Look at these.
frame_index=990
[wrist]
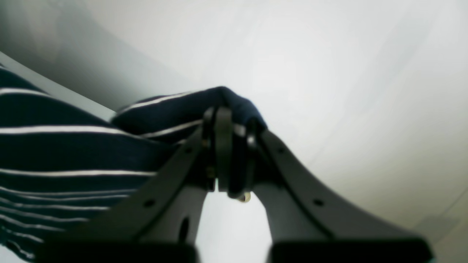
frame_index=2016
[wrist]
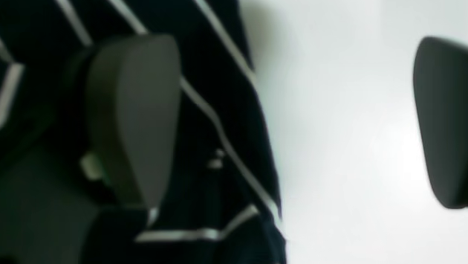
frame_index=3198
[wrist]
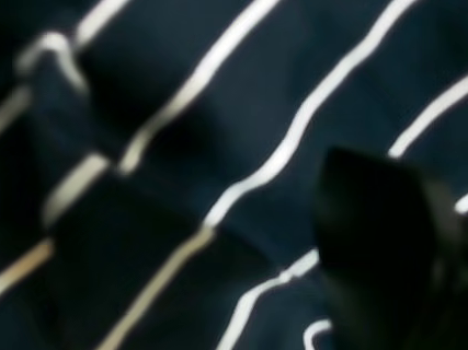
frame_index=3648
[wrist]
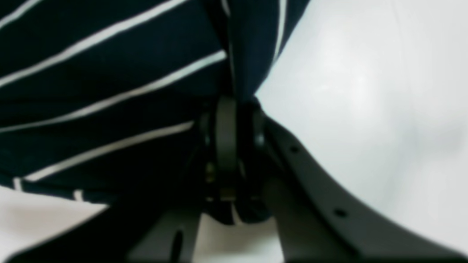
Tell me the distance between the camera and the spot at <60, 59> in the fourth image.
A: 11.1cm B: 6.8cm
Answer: A: 11.1cm
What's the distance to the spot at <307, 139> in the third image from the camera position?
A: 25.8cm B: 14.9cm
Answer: B: 14.9cm
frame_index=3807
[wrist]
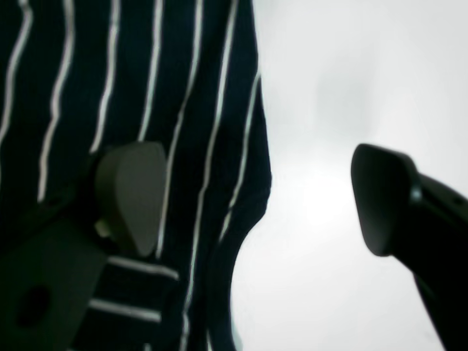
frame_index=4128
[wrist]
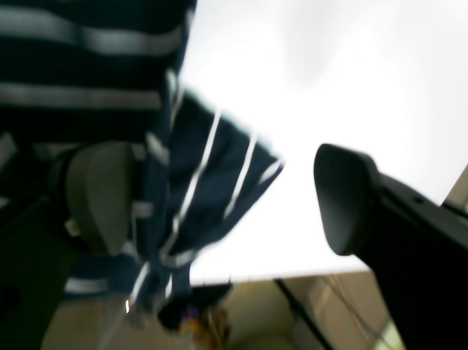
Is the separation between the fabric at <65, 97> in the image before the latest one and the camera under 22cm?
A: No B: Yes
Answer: B: Yes
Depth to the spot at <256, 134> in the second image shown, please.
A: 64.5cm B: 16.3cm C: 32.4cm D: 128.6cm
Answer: B: 16.3cm
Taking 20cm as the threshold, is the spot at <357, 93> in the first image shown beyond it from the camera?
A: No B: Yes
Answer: B: Yes
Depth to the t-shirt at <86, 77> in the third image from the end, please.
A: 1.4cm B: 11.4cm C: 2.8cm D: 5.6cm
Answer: B: 11.4cm
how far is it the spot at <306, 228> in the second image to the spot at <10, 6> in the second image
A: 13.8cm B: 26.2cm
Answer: A: 13.8cm
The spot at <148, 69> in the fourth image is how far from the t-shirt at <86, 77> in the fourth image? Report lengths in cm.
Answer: 2.9cm
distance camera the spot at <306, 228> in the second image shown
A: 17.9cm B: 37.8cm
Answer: A: 17.9cm
